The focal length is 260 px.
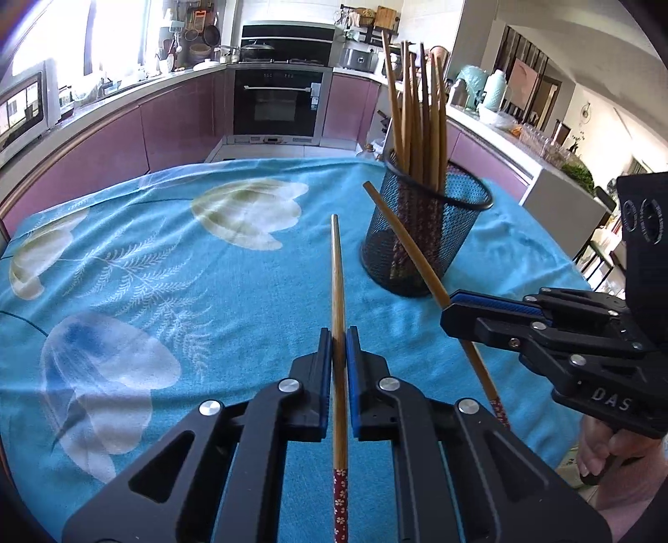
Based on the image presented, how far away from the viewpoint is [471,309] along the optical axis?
0.361 ft

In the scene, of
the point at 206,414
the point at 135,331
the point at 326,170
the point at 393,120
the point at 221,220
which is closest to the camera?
the point at 206,414

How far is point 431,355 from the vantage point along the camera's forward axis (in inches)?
6.92

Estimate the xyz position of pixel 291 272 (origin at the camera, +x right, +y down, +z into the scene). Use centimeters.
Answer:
(-3.8, 0.2, 20.9)

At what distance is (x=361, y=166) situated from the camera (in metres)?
0.348

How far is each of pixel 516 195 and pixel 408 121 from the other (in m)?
0.615

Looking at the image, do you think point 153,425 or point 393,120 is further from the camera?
point 393,120

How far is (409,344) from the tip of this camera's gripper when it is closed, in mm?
76

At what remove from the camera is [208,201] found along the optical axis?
0.823ft

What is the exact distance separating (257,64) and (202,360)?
7.690 ft

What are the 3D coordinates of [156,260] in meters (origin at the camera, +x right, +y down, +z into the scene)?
(-0.160, -0.008, 0.187)

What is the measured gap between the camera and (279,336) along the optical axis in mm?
169

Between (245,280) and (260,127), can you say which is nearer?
(245,280)

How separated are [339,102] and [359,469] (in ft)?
7.913

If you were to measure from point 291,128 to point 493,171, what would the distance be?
1.943 metres

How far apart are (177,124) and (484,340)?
1.537 m

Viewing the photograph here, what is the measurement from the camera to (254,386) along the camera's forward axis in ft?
0.462

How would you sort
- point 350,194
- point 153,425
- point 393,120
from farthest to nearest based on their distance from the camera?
point 350,194 → point 393,120 → point 153,425

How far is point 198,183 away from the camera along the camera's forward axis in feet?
0.874

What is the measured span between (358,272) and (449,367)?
11.0 centimetres

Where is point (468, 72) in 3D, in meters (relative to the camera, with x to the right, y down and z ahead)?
(0.816, -1.222, 1.081)

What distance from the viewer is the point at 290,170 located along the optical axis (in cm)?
32.1

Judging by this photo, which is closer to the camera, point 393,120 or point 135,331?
point 135,331

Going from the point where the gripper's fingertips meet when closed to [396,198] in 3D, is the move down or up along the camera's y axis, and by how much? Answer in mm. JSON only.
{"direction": "up", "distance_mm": 83}

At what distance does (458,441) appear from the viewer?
0.185 feet

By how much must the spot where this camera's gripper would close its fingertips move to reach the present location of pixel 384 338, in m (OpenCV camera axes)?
(0.035, 0.015, 0.050)

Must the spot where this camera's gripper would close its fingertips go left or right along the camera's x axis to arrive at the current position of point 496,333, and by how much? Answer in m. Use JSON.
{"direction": "right", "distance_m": 0.070}
